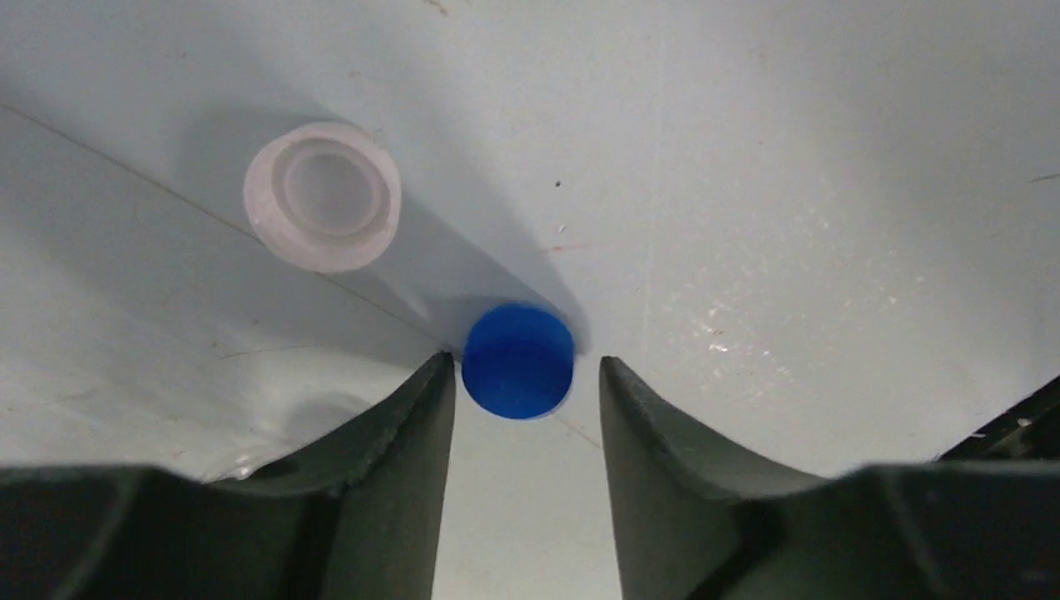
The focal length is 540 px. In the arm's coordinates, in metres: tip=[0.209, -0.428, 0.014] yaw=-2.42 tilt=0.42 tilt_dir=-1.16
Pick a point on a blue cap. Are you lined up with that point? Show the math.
Blue cap: pixel (520, 340)
Where the gripper would land: (524, 365)
Error right in the picture ≈ -0.002 m
Error up in the picture ≈ 0.013 m
Picture right, in the arm's axes = (cos(yaw), sin(yaw)) = (cos(-2.42), sin(-2.42)) = (-0.751, -0.661)
Picture up, in the arm's axes = (-sin(yaw), cos(yaw)) = (0.661, -0.751)
Move = error right × picture right + error up × picture up = -0.002 × (-0.751, -0.661) + 0.013 × (0.661, -0.751) = (0.010, -0.008) m
Goal = tip + move = (0.209, -0.428) + (0.010, -0.008) = (0.219, -0.436) m
Length of the move = √(0.010² + (-0.008)²) = 0.013 m
Lined up (within 0.02 m)? 0.013 < 0.02, so yes
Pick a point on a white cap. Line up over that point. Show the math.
White cap: pixel (321, 184)
Where the gripper would land: (524, 365)
Error right in the picture ≈ -0.045 m
Error up in the picture ≈ 0.053 m
Picture right, in the arm's axes = (cos(yaw), sin(yaw)) = (cos(-2.42), sin(-2.42)) = (-0.751, -0.661)
Picture up, in the arm's axes = (-sin(yaw), cos(yaw)) = (0.661, -0.751)
Move = error right × picture right + error up × picture up = -0.045 × (-0.751, -0.661) + 0.053 × (0.661, -0.751) = (0.069, -0.010) m
Goal = tip + move = (0.209, -0.428) + (0.069, -0.010) = (0.278, -0.438) m
Length of the move = √(0.069² + (-0.010)²) = 0.070 m
Lined up already (within 0.02 m)? 0.070 ≥ 0.02, so no
